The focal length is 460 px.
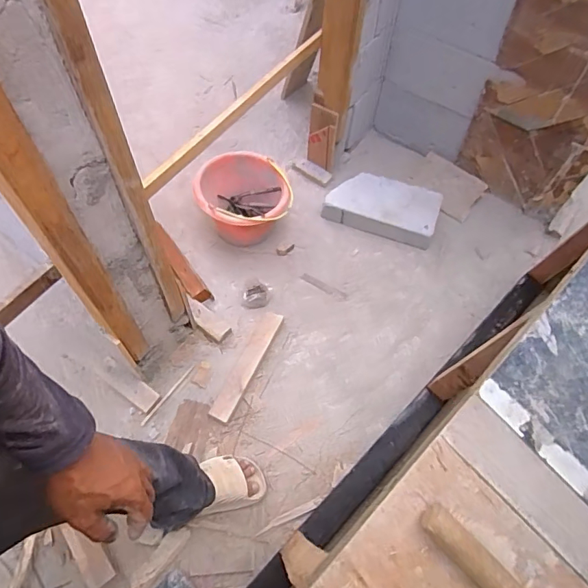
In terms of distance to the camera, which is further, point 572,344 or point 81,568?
point 81,568

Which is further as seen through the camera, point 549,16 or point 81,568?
point 549,16

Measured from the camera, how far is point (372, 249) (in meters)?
1.536

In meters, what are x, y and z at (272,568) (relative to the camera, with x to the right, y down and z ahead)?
(-0.050, 0.629, 1.060)

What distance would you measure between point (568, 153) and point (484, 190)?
0.910 ft

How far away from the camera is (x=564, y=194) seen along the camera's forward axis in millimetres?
1506

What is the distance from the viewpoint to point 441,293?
1.474 m

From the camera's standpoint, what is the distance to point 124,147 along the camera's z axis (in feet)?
2.405

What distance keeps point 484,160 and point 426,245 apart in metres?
0.365

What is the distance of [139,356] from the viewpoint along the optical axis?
45.20 inches

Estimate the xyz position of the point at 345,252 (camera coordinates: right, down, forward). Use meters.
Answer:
(0.171, -0.137, 1.529)

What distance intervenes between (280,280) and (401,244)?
426mm

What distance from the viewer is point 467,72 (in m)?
1.424

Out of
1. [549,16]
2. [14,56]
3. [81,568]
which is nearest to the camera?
[14,56]

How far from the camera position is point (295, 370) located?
1335 millimetres

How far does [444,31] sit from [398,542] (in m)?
1.395

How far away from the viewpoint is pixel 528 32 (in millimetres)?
1243

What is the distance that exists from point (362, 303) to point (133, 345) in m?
0.698

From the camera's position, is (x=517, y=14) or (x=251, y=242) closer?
(x=517, y=14)

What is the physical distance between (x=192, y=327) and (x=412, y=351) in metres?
0.649

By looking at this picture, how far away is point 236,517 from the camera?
3.672 feet

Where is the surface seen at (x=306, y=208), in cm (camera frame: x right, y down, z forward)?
(4.4, -29.5, 159.8)

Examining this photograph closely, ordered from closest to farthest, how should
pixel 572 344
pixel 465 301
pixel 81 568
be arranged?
pixel 572 344 < pixel 81 568 < pixel 465 301
